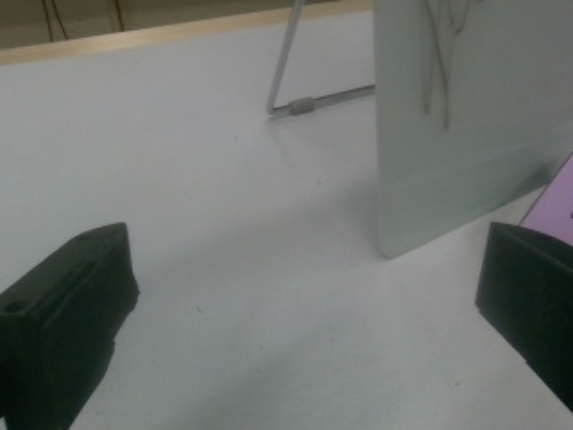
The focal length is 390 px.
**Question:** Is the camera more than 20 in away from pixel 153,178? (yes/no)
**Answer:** no

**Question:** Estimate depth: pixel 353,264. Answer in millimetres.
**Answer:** 194 mm

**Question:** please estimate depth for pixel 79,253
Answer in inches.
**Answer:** 2.9 in

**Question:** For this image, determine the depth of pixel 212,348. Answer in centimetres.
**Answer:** 15.7 cm

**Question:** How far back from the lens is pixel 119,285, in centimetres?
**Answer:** 7.9 cm

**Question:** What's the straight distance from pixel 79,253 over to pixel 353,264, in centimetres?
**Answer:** 14.2 cm

